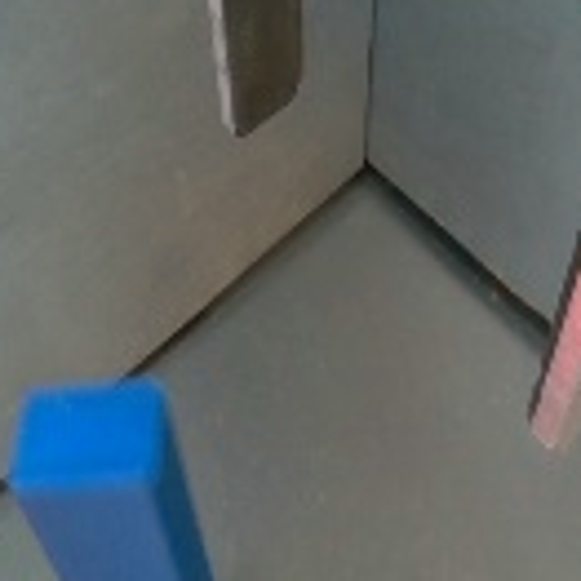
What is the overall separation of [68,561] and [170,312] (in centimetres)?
20.2

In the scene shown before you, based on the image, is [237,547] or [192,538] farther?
[237,547]

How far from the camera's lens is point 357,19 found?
410 mm

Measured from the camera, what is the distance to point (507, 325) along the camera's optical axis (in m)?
0.36

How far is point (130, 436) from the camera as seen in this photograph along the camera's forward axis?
0.16 m

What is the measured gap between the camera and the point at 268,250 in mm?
396

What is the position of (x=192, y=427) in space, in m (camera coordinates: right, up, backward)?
(-0.047, -0.051, -0.340)

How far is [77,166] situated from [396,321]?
0.17 m

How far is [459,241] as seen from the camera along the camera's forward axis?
1.234 feet

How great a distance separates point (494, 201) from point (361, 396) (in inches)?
4.21

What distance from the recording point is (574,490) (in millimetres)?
306

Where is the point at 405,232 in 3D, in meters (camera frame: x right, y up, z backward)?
(0.066, 0.024, -0.396)

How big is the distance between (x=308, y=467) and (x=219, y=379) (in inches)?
2.37

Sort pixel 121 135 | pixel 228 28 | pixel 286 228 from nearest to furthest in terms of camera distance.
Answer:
pixel 228 28, pixel 121 135, pixel 286 228

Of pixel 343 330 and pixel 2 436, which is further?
pixel 343 330

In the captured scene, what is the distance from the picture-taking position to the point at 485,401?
0.33m

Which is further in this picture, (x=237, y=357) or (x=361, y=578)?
(x=237, y=357)

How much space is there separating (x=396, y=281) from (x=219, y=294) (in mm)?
96

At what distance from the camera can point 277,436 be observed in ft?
1.09

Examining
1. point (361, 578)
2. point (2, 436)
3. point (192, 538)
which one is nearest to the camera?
point (192, 538)

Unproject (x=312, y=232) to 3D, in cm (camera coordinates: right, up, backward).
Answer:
(1.3, 2.4, -40.2)

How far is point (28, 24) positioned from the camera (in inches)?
13.07

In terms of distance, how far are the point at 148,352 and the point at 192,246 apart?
4.7cm
